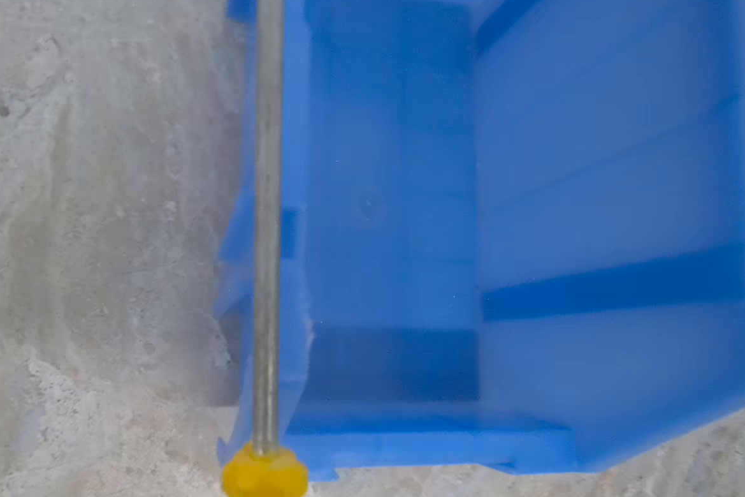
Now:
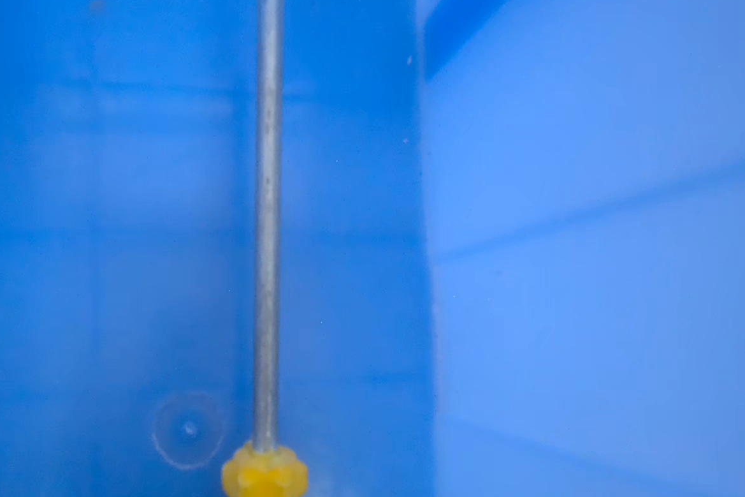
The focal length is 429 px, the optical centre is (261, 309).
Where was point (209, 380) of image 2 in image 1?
[377, 183]
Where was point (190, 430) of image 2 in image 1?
[368, 204]
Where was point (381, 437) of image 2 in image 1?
[454, 220]
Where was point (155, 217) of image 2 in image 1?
[355, 105]
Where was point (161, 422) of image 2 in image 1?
[356, 199]
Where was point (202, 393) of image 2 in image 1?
[374, 188]
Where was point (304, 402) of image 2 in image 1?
[419, 199]
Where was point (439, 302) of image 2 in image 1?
[484, 157]
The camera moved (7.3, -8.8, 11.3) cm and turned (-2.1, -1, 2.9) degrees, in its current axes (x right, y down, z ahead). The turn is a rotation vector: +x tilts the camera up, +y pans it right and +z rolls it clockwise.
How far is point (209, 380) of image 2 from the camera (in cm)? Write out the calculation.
Match in image 1: (377, 183)
Lens distortion: small, but non-square pixels can throw off triangulation
Estimated depth ≈ 10.5 cm
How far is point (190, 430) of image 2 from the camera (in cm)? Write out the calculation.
Match in image 1: (368, 204)
Lens distortion: small, but non-square pixels can throw off triangulation
Estimated depth ≈ 10.3 cm
